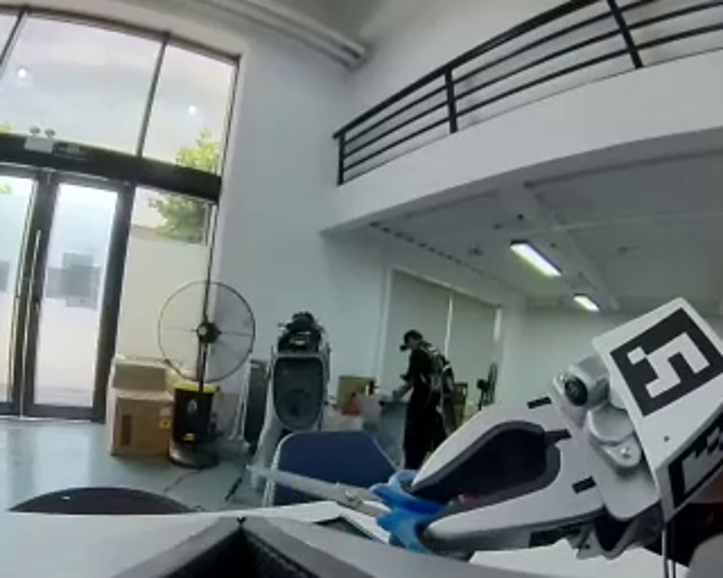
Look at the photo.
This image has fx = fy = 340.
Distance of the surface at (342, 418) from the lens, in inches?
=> That's 139.5 in.
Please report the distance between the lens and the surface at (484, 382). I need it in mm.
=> I'd estimate 6070 mm.
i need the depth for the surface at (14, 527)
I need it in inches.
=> Roughly 8.3 in from the viewpoint.
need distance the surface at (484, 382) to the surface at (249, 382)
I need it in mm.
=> Estimated: 4535 mm.
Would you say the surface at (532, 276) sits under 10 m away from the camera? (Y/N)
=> Y
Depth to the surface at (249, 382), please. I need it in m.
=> It's 2.953 m away.
